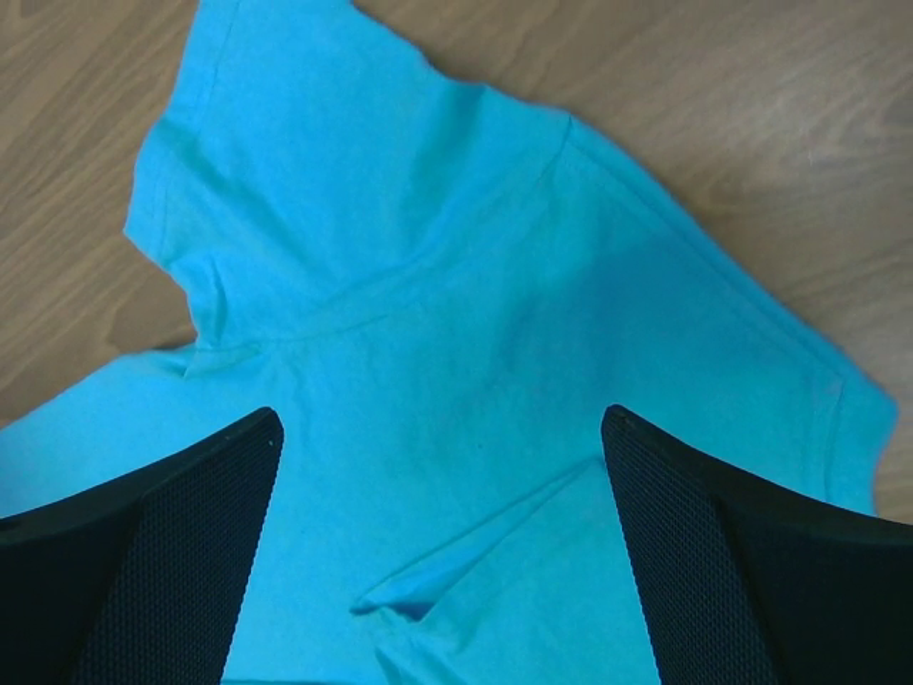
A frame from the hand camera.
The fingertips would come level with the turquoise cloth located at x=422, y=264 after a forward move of 3.8 in.
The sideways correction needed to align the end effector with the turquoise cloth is 0.4 in left.
